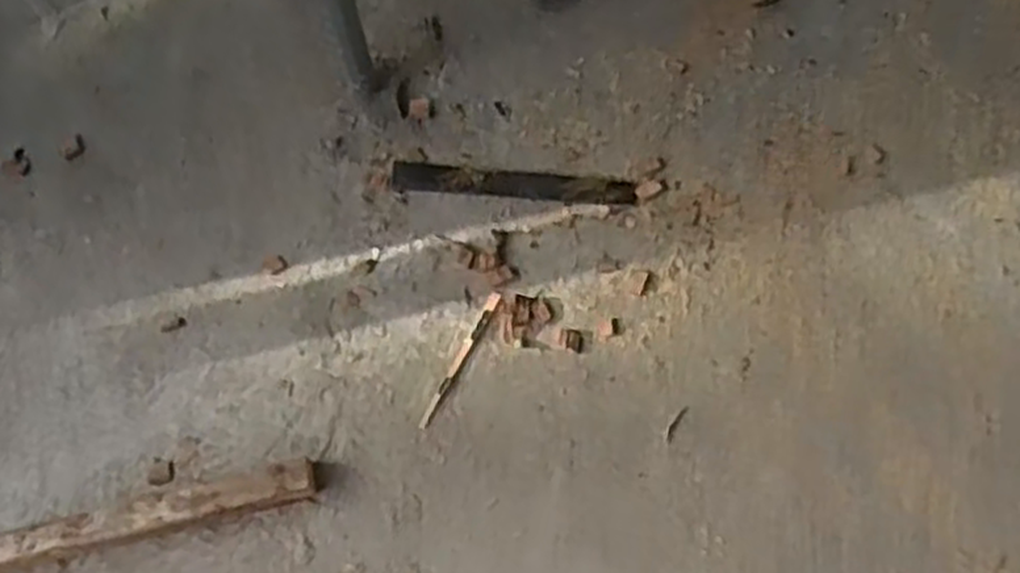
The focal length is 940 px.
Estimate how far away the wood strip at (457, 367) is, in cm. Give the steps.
Edges: (498, 293), (420, 429)
Actual size: about 23.4 cm
Size in the image = sqrt((498 - 420)^2 + (429 - 293)^2) = 157 px
Depth = focal length * actual size / size in the image = 940 * 23.4 / 157 = 140.1 cm
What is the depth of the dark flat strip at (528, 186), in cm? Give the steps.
Edges: (390, 175), (635, 193)
Actual size: about 39.9 cm
Size in the image = sqrt((635 - 390)^2 + (193 - 175)^2) = 246 px
Depth = focal length * actual size / size in the image = 940 * 39.9 / 246 = 152.5 cm
